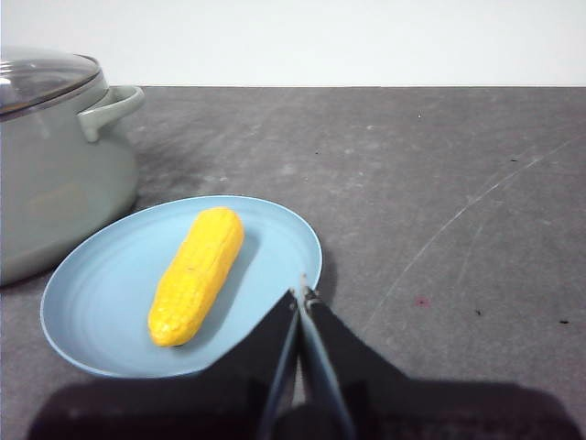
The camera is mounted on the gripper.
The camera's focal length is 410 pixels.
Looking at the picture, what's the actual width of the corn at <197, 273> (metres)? 0.038
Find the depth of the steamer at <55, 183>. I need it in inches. 12.2
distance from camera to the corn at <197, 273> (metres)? 0.278
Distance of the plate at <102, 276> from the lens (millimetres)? 326
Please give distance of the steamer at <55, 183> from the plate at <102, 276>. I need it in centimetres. 7.8
